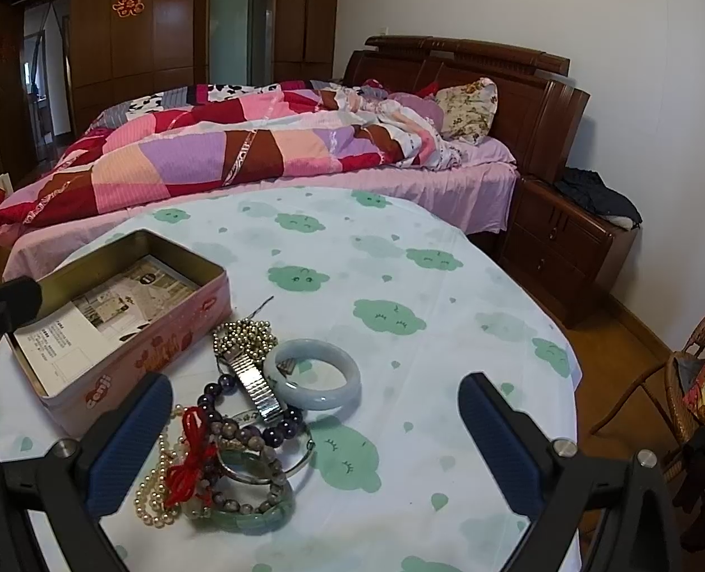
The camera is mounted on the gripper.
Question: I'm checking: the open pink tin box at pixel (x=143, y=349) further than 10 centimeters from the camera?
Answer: yep

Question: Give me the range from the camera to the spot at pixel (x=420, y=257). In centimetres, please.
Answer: The spot at pixel (x=420, y=257) sits about 41.6 centimeters away.

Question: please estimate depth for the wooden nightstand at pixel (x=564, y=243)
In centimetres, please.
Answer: I'd say 120.8 centimeters.

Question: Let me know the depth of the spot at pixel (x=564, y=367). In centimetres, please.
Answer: 28.5 centimeters, roughly.

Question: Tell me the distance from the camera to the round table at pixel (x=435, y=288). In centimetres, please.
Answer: It's about 37.2 centimeters away.

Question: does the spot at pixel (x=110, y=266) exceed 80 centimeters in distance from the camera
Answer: nope

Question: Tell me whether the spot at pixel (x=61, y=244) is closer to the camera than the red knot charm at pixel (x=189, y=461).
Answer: nope

